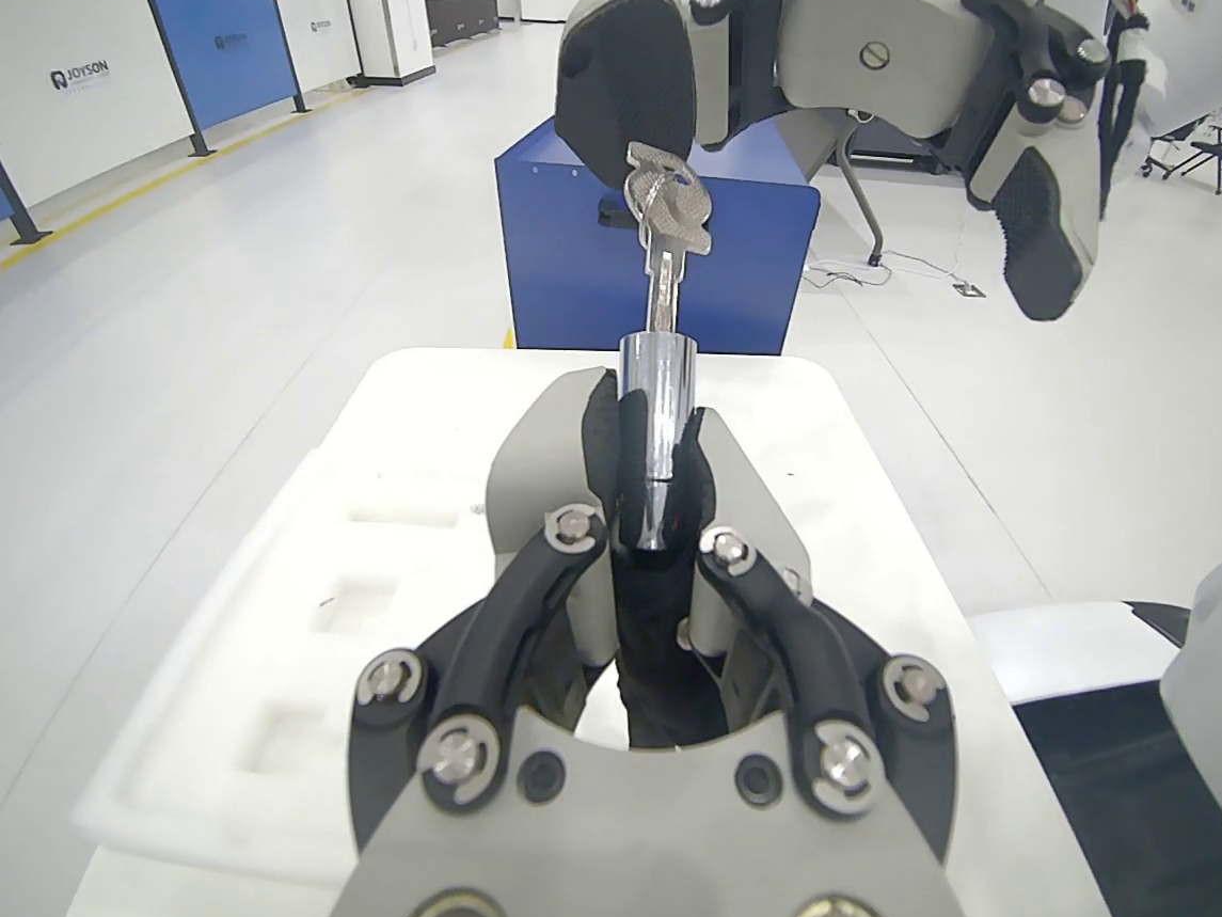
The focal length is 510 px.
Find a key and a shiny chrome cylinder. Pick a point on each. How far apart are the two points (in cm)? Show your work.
Key: pixel (662, 185), depth ≈ 14.0 cm
Shiny chrome cylinder: pixel (656, 361), depth ≈ 12.0 cm
Difference in the image plane ≈ 5.1 cm
Depth difference = 14.0 − 12.0 = 2.0 cm
Distance = √(difference in the image plane² + depth difference²) = √(5.1² + 2.0²) = 5.5 cm
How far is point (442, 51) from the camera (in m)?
6.35
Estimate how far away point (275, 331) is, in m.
1.73
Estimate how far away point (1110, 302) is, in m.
2.43
